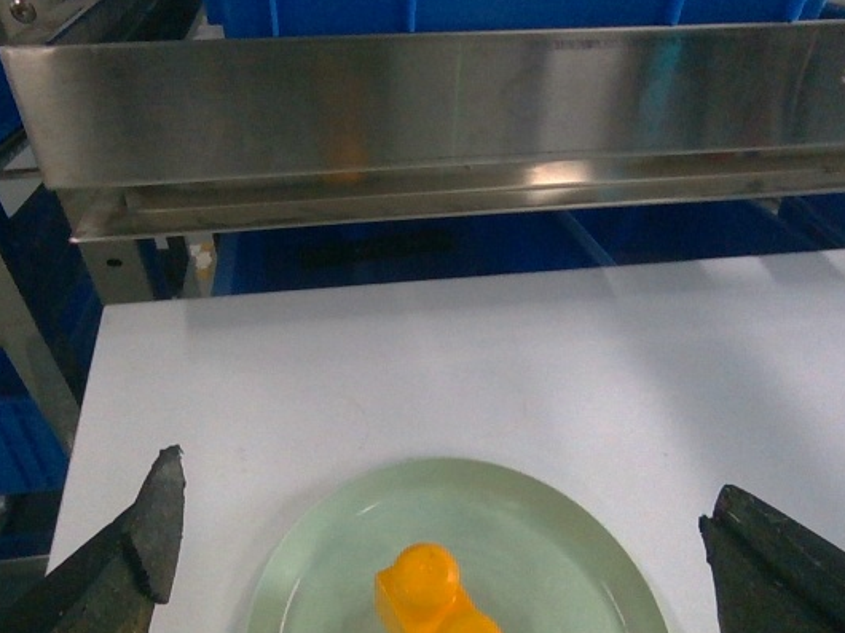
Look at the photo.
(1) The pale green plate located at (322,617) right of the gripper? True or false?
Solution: False
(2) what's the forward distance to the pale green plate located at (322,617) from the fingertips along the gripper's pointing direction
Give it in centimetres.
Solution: 11.7 centimetres
